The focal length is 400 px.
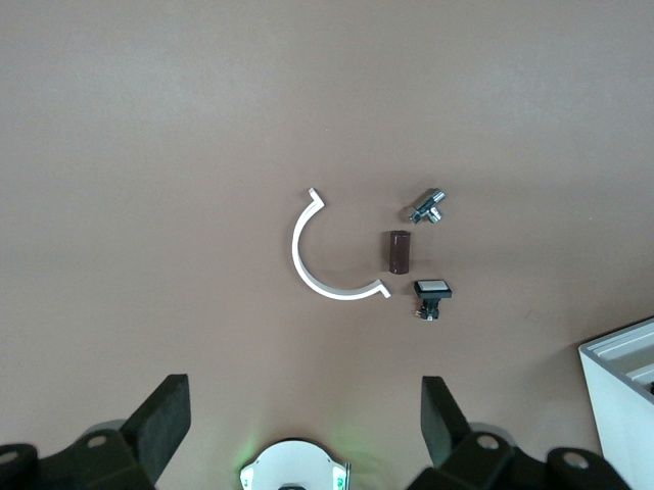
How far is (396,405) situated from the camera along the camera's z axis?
68.4cm

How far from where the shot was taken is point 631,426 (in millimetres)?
593

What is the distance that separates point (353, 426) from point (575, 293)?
436 mm

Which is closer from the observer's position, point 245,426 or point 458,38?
point 458,38

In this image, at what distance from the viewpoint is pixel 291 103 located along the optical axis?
1.745ft

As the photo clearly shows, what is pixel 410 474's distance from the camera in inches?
28.76

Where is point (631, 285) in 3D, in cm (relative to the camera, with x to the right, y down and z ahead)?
(49.5, 5.9, 64.6)

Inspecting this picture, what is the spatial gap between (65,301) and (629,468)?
0.945m

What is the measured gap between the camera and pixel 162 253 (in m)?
0.581

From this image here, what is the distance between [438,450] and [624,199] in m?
0.647

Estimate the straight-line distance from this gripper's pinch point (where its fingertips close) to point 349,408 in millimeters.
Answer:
559

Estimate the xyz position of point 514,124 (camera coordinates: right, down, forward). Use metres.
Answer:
(0.261, -0.178, 0.558)

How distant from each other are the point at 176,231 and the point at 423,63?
0.416m

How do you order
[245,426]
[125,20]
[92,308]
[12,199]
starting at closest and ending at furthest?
[125,20], [12,199], [92,308], [245,426]

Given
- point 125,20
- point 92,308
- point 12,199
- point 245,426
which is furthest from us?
point 245,426

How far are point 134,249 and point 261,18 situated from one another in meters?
0.363

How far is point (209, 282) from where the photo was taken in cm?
59.9

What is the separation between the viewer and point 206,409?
66.4 cm

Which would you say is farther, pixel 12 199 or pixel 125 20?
pixel 12 199

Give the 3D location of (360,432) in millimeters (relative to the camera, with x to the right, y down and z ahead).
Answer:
(53, 323, 695)

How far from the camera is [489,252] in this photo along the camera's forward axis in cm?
61.2

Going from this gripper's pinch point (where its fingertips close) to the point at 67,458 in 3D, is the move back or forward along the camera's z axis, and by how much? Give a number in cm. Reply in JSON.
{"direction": "back", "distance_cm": 6.1}

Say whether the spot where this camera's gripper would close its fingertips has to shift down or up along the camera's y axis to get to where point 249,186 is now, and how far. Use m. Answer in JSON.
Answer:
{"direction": "up", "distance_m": 0.152}

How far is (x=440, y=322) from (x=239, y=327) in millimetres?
323

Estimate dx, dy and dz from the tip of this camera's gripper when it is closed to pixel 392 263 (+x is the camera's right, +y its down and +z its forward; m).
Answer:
(0.104, -0.041, 0.426)

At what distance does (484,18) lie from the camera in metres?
0.515
